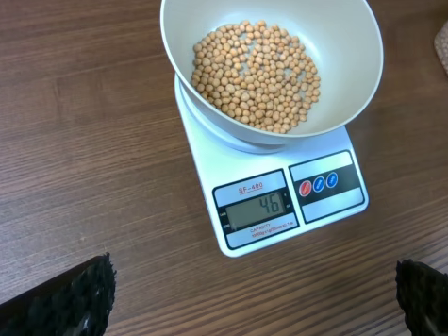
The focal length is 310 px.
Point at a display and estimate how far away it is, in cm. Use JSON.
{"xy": [260, 208], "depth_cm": 27.0}
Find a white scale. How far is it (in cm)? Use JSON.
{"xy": [279, 191], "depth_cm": 27.6}
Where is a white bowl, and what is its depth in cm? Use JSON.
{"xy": [332, 23], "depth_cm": 27.4}
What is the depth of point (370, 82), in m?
0.233
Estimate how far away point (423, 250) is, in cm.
31.5
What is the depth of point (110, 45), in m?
0.296
